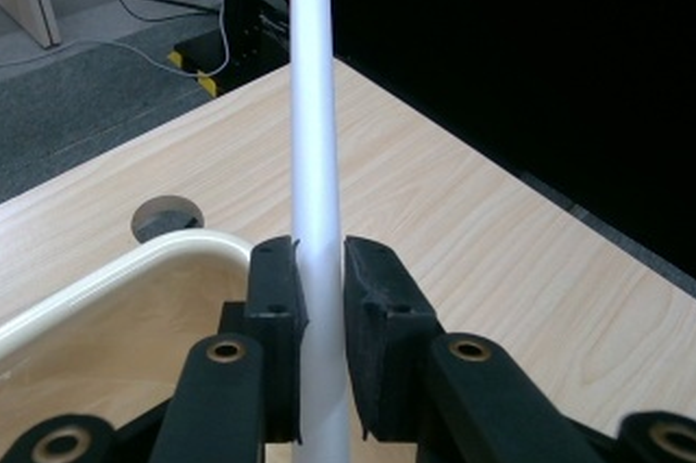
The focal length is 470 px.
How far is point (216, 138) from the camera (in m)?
0.384
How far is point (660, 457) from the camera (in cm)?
5.5
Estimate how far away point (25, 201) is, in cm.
32.7
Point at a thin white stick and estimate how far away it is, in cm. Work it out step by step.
Pixel: (314, 148)
Edges: (297, 245), (343, 245)
Size in pixels = 343 - 297 = 46 px
Physical size ≈ 1.1 cm
Depth = focal length * physical size / size in pixels = 470 * 1.1 / 46 = 11.2 cm
